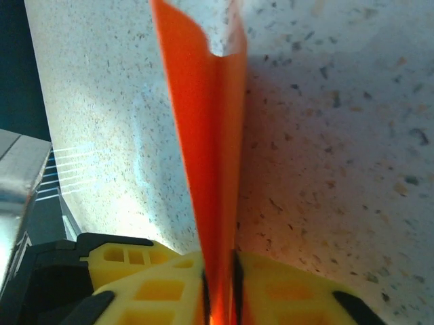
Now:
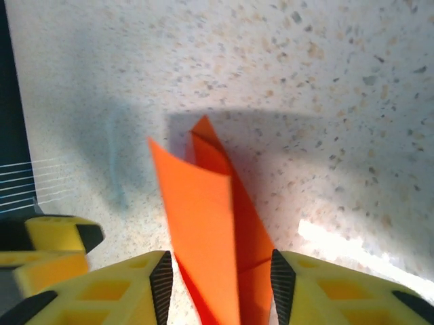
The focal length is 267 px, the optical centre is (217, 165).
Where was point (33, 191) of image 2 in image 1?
[57, 181]
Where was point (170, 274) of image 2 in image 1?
on the gripper
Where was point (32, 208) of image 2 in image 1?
[57, 199]
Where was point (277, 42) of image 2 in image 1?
out of view
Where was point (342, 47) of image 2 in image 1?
out of view
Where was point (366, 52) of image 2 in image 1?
out of view
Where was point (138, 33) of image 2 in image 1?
out of view
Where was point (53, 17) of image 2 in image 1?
out of view
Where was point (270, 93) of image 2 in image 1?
out of view
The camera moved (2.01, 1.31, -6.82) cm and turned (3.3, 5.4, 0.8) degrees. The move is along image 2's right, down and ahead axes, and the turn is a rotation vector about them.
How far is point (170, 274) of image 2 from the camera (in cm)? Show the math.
Match in image 1: it moves with the camera, so can't triangulate
Depth ~ 9.1 cm
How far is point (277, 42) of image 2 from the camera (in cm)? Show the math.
Match in image 1: out of view, so can't triangulate
Depth ~ 11.7 cm
